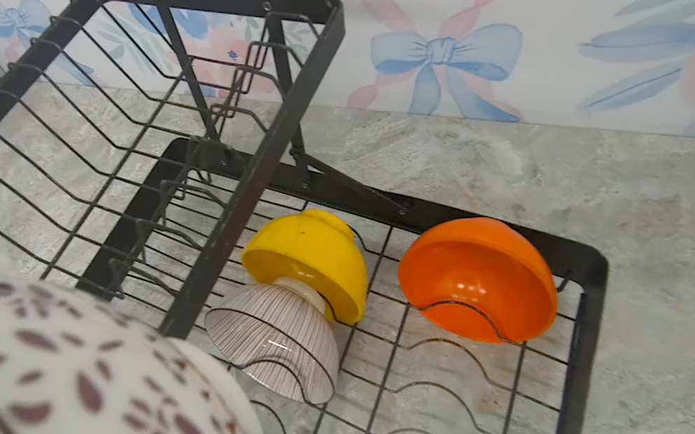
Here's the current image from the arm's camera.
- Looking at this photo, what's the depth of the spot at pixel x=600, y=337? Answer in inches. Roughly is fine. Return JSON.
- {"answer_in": 17}
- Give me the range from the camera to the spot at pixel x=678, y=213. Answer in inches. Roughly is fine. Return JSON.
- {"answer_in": 19}
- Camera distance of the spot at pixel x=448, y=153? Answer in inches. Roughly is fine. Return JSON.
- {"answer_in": 21}
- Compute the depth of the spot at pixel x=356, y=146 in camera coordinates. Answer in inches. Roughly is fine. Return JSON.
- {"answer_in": 21}
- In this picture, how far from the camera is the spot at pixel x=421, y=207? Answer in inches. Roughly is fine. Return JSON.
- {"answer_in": 17}
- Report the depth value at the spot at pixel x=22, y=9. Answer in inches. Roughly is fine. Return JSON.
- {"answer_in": 23}
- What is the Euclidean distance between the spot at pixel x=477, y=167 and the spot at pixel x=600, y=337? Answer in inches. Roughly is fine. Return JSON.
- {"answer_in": 7}
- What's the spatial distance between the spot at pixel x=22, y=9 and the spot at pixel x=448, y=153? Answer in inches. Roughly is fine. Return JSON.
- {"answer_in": 23}
